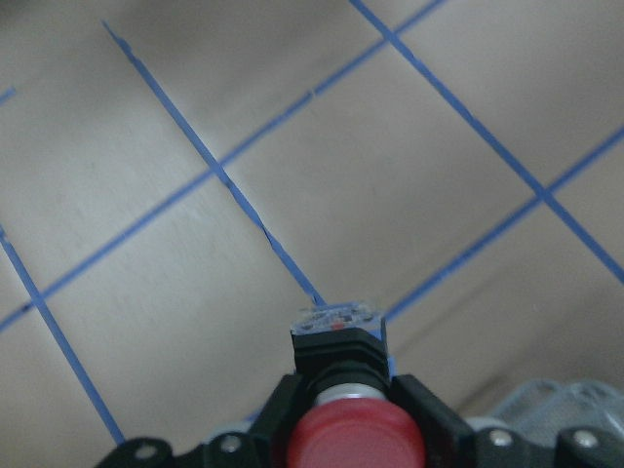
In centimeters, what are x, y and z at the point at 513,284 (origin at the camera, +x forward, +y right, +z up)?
(43.1, 18.9, -4.8)

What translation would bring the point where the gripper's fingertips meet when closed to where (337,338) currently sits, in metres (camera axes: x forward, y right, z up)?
(0.007, -0.003, 0.019)

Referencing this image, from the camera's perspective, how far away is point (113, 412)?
0.455 metres

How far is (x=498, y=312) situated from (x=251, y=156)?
0.296 metres

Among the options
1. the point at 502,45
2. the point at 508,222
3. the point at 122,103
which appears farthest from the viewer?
the point at 122,103

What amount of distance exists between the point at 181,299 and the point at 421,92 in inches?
13.10

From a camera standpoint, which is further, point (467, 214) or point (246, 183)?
point (246, 183)

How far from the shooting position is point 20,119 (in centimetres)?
53.7

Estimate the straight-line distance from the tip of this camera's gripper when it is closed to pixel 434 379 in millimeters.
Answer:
293

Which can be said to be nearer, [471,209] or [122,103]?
[471,209]

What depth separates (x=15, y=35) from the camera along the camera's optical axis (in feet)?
1.850

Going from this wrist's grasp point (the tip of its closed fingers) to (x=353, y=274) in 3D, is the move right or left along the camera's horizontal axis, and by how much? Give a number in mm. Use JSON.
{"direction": "right", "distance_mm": 28}

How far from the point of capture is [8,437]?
18.27 inches

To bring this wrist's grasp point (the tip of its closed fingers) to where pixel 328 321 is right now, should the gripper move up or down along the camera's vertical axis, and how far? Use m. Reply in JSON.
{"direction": "up", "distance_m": 0.023}

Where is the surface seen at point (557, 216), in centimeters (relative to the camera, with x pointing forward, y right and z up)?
(43.8, 23.5, 1.7)

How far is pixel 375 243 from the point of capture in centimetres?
45.5

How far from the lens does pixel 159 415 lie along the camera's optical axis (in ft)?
1.474

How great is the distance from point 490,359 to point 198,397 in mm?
283

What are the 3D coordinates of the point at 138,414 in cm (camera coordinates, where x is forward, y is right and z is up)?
(45.2, -17.5, -18.1)

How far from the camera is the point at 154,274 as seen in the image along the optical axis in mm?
478

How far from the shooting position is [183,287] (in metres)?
0.471

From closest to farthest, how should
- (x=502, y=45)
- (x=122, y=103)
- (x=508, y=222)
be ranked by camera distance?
(x=508, y=222) → (x=502, y=45) → (x=122, y=103)

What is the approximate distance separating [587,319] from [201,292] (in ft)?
1.222

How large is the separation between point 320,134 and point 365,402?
38.9 centimetres

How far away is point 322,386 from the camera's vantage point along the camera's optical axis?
0.145m

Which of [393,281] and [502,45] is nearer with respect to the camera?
[393,281]

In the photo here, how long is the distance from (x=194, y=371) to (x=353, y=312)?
1.045ft
